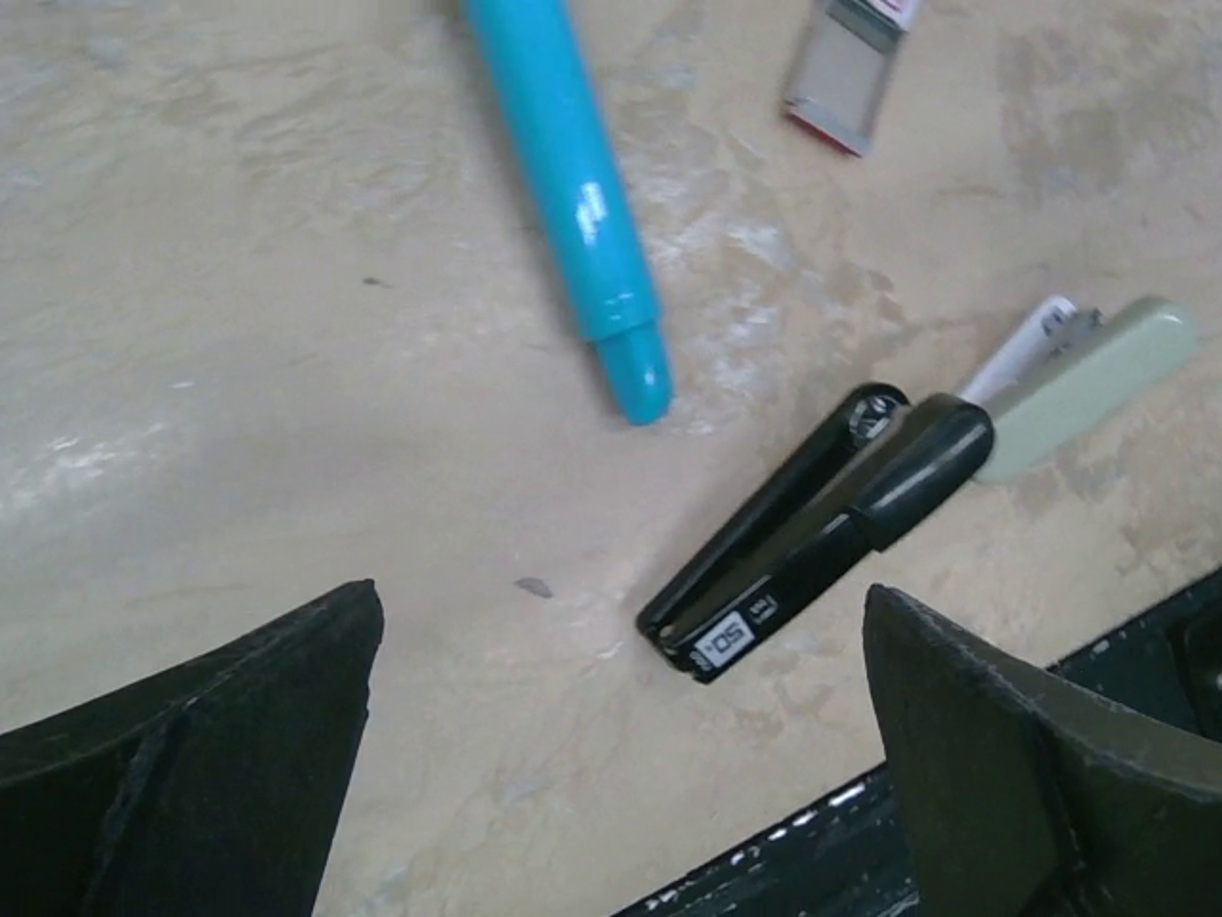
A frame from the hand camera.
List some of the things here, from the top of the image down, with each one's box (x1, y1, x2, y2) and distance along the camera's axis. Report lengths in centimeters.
1. blue marker: [464, 0, 672, 424]; 27.0 cm
2. pale green plastic object: [976, 296, 1197, 483]; 33.1 cm
3. black stapler: [636, 298, 1195, 682]; 30.1 cm

